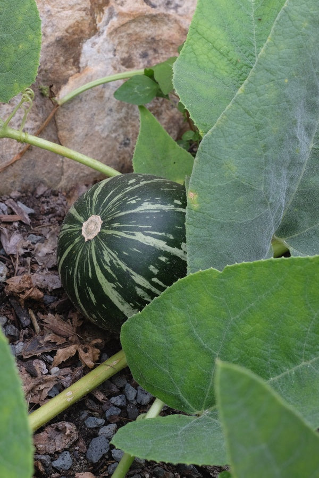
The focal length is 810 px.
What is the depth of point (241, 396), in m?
0.50
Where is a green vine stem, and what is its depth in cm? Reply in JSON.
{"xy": [77, 390], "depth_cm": 84.4}
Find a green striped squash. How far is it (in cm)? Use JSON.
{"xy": [122, 246], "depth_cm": 87.2}
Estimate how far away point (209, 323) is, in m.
0.73
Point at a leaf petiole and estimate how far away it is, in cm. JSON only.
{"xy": [99, 83], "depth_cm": 106.4}
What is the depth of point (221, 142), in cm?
76.7
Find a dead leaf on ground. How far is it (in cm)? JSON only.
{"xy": [82, 352], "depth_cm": 90.8}
